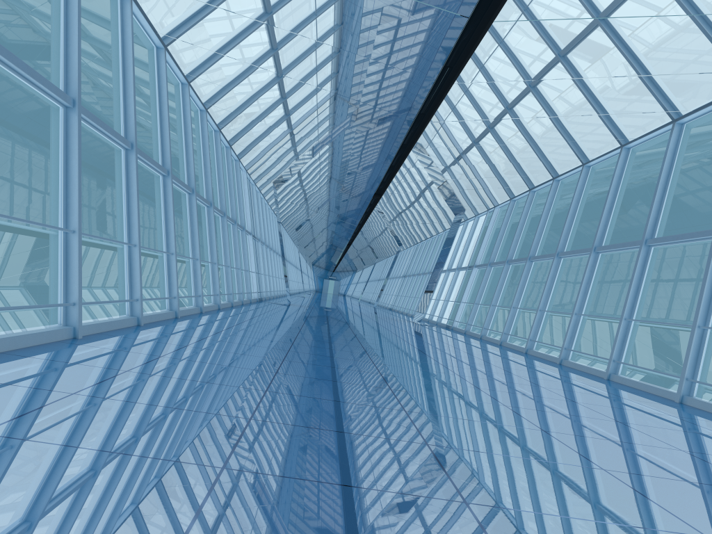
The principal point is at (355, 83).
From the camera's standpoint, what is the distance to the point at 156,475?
223 cm

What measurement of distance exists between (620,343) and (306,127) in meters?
7.05

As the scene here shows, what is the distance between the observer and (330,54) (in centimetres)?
834

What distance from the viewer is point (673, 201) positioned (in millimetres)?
35075

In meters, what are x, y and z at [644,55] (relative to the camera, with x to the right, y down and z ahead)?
(3.60, -0.34, 7.36)

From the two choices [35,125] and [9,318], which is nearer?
[9,318]

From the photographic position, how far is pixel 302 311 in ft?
57.8

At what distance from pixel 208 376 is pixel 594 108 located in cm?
737

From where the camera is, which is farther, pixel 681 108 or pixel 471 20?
pixel 681 108

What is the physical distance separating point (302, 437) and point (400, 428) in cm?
83

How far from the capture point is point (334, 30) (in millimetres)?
7515

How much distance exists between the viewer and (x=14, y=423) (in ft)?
8.58

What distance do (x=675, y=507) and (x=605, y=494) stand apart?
0.32 m

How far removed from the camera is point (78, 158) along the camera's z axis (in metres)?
6.01

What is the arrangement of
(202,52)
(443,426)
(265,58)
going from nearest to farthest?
1. (443,426)
2. (265,58)
3. (202,52)

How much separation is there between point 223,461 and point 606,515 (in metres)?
1.66

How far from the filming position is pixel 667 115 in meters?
10.3

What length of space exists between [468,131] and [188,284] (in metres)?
15.3

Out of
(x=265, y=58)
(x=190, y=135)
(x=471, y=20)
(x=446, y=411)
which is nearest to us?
(x=446, y=411)

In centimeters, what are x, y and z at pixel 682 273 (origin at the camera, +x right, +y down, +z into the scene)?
(1813, 1055, 3269)

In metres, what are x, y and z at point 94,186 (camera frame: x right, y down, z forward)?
(-12.09, 4.76, 27.18)

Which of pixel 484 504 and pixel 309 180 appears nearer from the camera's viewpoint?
pixel 484 504

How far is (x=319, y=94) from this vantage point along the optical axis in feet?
33.6
